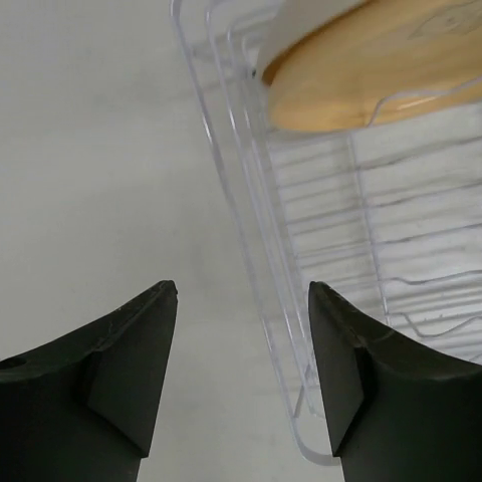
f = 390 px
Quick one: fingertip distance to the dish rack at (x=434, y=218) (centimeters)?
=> About 22.6 cm.
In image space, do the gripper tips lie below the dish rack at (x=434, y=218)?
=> Yes.
